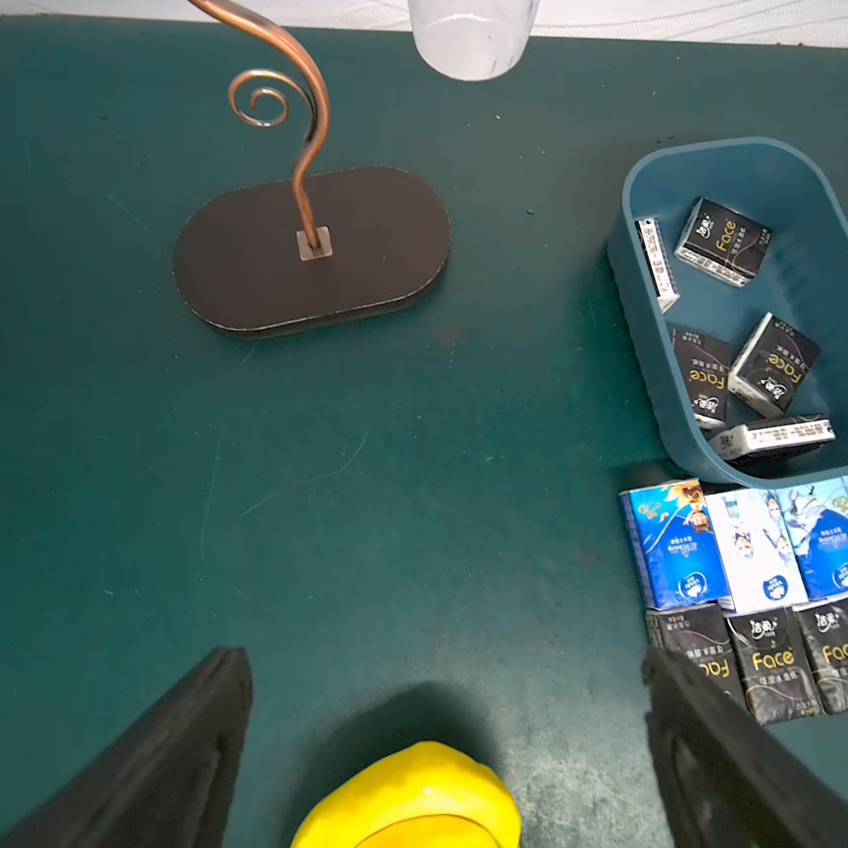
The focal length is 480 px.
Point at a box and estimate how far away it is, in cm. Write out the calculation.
Pixel: (678, 557)
Opposite edges: (634, 555), (714, 535)
Size in pixels = sqrt((714 - 634)**2 + (555 - 535)**2) = 82 px
True size ~ 5.5 cm
Distance from the camera = focal length * true size / size in pixels = 480 * 5.5 / 82 = 32.2 cm
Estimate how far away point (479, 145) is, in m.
0.420
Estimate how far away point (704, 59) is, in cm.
45.3
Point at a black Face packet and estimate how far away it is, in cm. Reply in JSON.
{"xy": [687, 631], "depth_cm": 31.0}
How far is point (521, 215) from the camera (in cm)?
40.4
